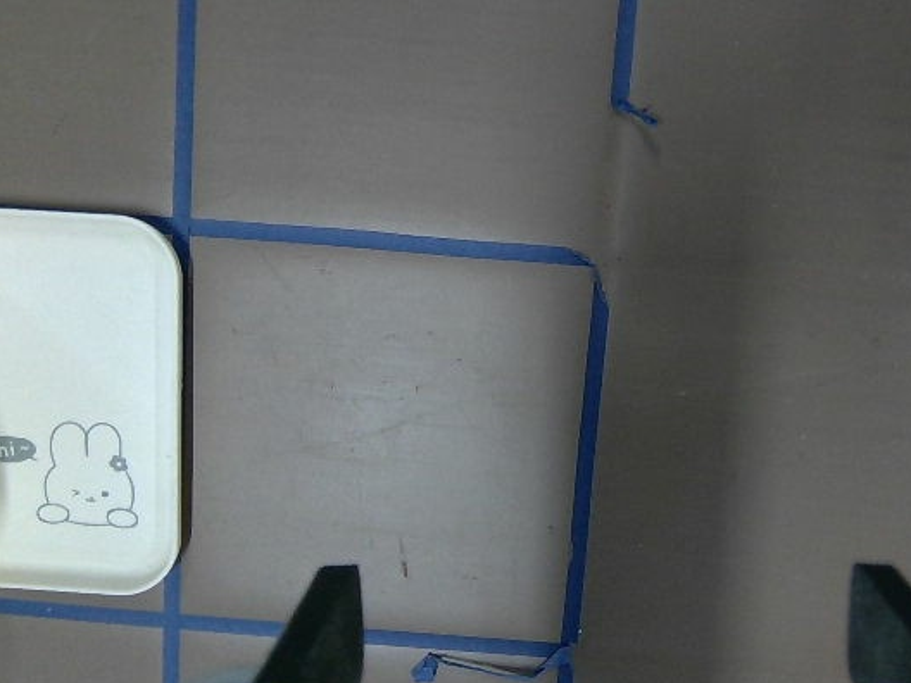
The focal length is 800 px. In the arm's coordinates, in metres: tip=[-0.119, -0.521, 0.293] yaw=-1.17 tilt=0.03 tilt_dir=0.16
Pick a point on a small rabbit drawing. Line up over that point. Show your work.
Small rabbit drawing: pixel (88, 483)
Where the gripper would land: (573, 350)
Offset right in the image ≈ -0.286 m
Offset up in the image ≈ -0.074 m
Image right, in the arm's axes = (cos(yaw), sin(yaw)) = (cos(-1.17), sin(-1.17)) = (0.390, -0.921)
Image up, in the arm's axes = (-sin(yaw), cos(yaw)) = (0.921, 0.390)
Move = offset right * image right + offset up * image up = -0.286 * (0.390, -0.921) + (-0.074) * (0.921, 0.390) = (-0.180, 0.235) m
Goal = tip + move = (-0.119, -0.521) + (-0.180, 0.235) = (-0.299, -0.286) m
Length of the move = sqrt((-0.180)^2 + 0.235^2) = 0.296 m
Lined up before moving (within 0.02 m)? 0.296 >= 0.02, so no
